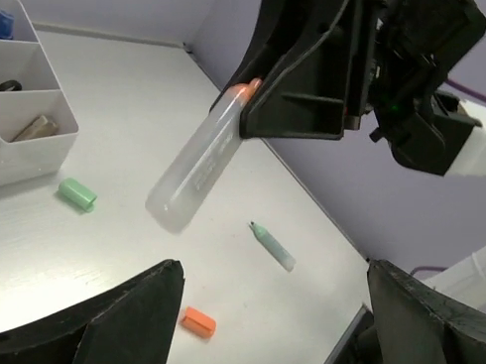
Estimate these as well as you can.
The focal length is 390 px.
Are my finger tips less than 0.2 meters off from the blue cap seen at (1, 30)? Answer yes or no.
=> No
